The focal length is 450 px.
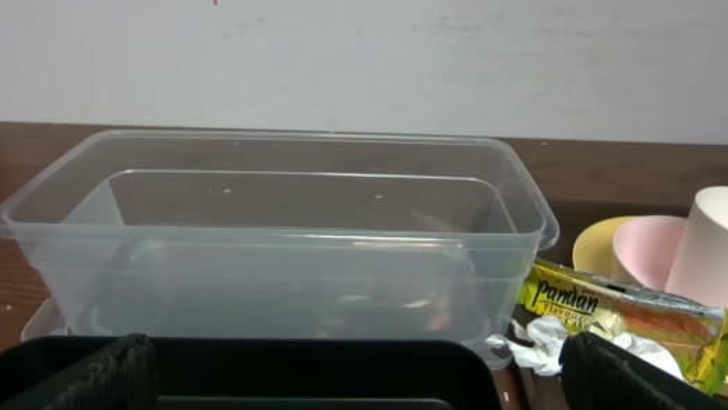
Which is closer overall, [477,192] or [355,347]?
[355,347]

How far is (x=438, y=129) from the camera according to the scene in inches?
23.84

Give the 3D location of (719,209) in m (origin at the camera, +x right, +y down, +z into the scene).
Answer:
(0.240, 0.003, 0.303)

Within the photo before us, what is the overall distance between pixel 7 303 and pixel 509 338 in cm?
36.4

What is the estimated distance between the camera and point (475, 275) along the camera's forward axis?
0.253m

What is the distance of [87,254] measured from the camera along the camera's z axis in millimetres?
244

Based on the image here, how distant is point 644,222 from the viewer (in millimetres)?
348

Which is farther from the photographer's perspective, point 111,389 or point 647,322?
point 647,322

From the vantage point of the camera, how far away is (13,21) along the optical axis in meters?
0.536

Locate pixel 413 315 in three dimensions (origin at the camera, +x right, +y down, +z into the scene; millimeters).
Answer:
(30, 67, 273)

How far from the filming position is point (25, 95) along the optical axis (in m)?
0.584

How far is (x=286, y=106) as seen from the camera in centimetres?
59.0

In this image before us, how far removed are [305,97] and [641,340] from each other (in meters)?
0.456

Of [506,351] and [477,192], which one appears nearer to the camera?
[506,351]

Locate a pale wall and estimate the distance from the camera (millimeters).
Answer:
(355, 33), 542 millimeters

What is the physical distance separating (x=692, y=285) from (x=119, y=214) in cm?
42.4

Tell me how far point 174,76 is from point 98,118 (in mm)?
130

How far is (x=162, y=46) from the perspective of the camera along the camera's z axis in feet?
1.804
